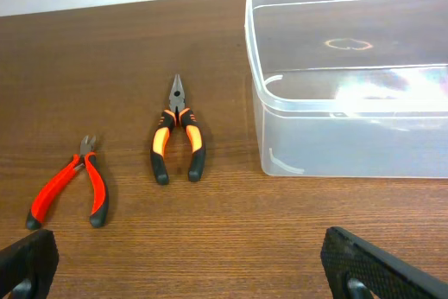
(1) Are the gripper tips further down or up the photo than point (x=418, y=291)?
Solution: up
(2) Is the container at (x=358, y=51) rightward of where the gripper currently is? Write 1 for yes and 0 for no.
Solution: 1
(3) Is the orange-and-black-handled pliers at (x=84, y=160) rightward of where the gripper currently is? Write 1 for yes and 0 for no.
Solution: 0
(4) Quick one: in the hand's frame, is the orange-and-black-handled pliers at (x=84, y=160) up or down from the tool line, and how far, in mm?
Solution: 69 millimetres down
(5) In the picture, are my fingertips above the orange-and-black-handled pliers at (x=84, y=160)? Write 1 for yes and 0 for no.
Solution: 0
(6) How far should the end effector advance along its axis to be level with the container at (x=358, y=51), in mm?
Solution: 265 millimetres
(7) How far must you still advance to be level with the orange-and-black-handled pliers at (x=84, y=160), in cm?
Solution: 18.0 centimetres
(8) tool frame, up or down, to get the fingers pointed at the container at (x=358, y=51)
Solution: up
